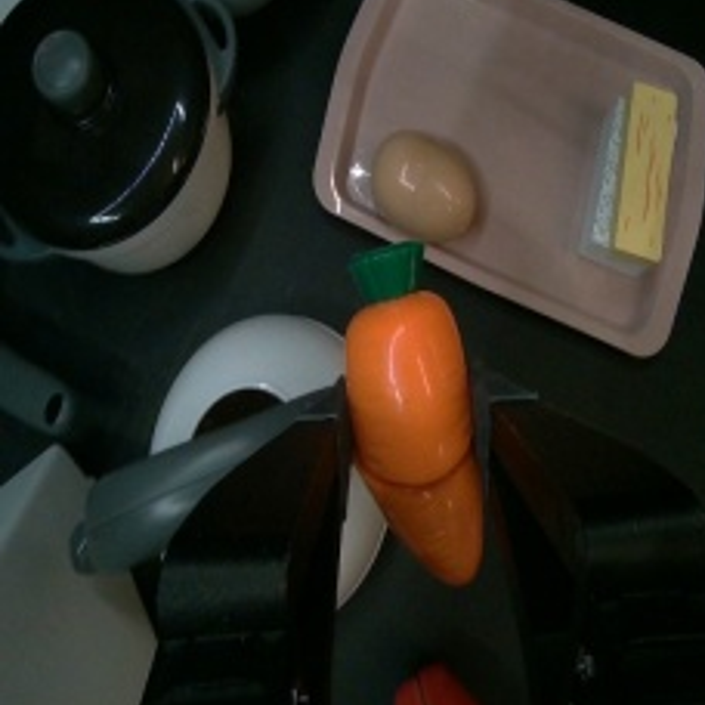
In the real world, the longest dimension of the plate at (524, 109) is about 23.3cm.
